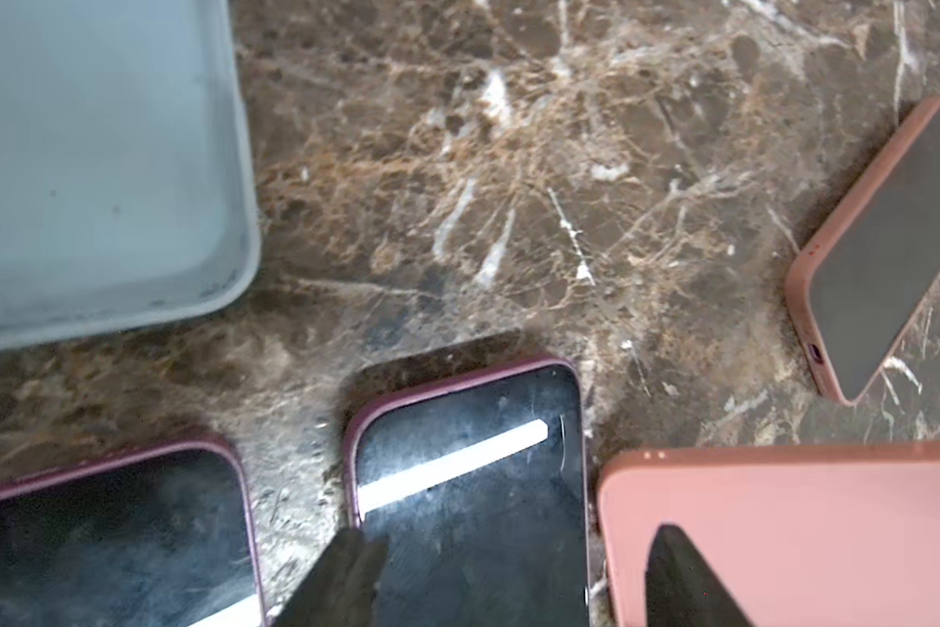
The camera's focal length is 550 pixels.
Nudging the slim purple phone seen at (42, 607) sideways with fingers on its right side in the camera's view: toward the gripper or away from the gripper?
Away from the gripper
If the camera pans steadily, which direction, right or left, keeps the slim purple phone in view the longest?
Left
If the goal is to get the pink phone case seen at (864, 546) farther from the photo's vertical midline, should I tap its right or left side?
Left
